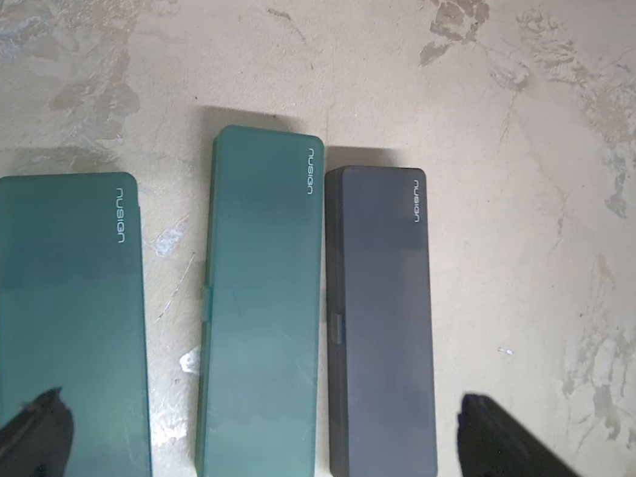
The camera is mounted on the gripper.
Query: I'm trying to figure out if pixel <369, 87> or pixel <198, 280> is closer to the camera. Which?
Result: Pixel <198, 280>.
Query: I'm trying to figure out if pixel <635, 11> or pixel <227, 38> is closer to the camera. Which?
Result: Pixel <227, 38>.
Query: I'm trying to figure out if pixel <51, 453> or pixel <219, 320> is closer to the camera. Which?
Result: Pixel <51, 453>.
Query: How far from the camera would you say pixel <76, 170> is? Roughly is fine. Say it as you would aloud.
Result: Eight inches.
